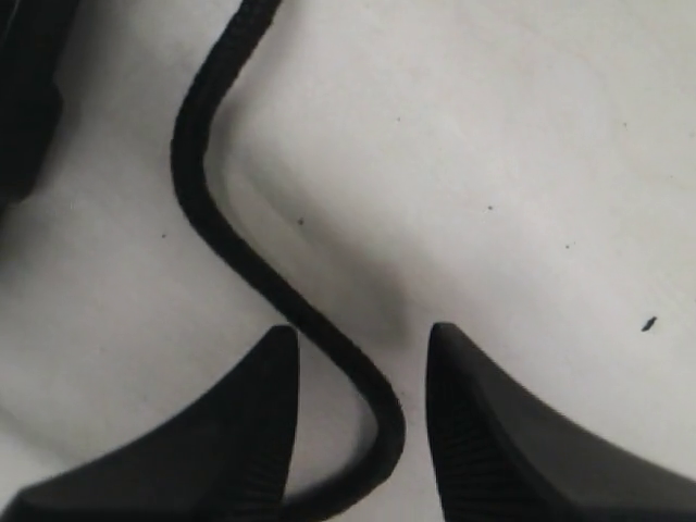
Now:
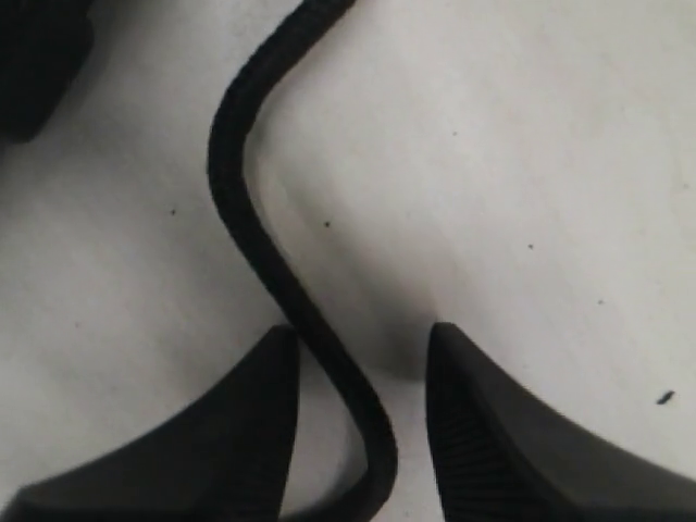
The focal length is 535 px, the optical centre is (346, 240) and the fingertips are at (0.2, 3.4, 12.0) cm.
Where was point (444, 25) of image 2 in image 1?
[369, 21]
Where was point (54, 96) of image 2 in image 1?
[38, 155]
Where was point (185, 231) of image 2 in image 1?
[177, 250]
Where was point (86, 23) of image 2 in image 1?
[54, 90]
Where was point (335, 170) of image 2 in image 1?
[297, 169]
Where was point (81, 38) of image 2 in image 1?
[51, 108]
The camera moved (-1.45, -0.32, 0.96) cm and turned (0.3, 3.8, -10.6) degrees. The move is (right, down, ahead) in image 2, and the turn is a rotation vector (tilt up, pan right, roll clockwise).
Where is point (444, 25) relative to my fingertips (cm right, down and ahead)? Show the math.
In image 1: (369, 21)
Lens distortion: small
Corrected for the turn = (369, 21) rotated by (-0.3, -3.8, 10.6) degrees = (373, 30)
Shift in x = 373 - 444 = -71 px
Pixels from centre = 373 - 346 = 27 px
Depth = (focal length · move right - pixels from centre · move ahead) / shift = (535 · (-1.45) - 27 · 0.96) / (-71) = (-775.75 - 25.92) / (-71) = -801.67 / (-71) = 11.3 cm
Right of the camera = (x - centre x) · depth / focal length = (444 - 346) · 11.3 / 535 = 2.1 cm
Down from the camera = (y - centre y) · depth / focal length = (25 - 240) · 11.3 / 535 = -4.5 cm
Offset = (right, down, depth) - fingertips = (2.1, -4.5, 11.3) - (0.2, 3.4, 12.0) = (1.9, -7.9, -0.7) cm
Between the fingers? no
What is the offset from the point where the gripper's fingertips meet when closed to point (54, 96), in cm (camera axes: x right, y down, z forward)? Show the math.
In image 1: (38, 155)
Lens distortion: small
Corrected for the turn = (38, 155) rotated by (-0.3, -3.8, 10.6) degrees = (11, 94)
Shift in x = 11 - 54 = -43 px
Pixels from centre = 11 - 346 = -335 px
Depth = (focal length · move right - pixels from centre · move ahead) / shift = (535 · (-1.45) - (-335) · 0.96) / (-43) = (-775.75 - (-321.6)) / (-43) = -454.15 / (-43) = 10.6 cm
Right of the camera = (x - centre x) · depth / focal length = (54 - 346) · 10.6 / 535 = -5.8 cm
Down from the camera = (y - centre y) · depth / focal length = (96 - 240) · 10.6 / 535 = -2.9 cm
Offset = (right, down, depth) - fingertips = (-5.8, -2.9, 10.6) - (0.2, 3.4, 12.0) = (-6.0, -6.3, -1.4) cm
Between the fingers? no
